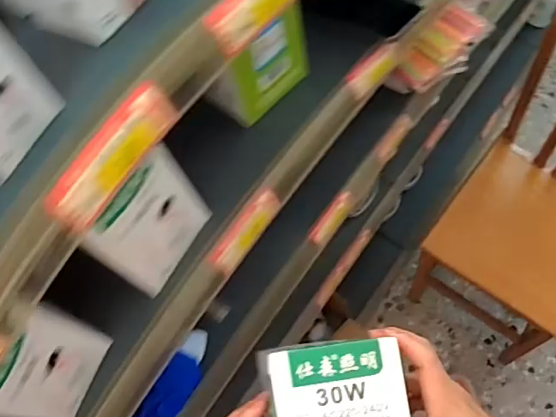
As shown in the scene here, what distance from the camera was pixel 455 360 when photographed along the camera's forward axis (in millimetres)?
1400

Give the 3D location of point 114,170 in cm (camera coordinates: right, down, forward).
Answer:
(-10.3, -2.7, 32.3)

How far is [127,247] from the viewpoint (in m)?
0.444

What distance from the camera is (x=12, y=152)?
1.042ft

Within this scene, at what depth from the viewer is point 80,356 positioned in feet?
1.553

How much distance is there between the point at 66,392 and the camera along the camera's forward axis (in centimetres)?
46.6

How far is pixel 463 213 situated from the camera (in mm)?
1109

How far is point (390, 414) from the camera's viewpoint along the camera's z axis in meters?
0.367

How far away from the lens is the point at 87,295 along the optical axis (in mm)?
528

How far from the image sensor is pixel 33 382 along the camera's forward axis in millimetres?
408
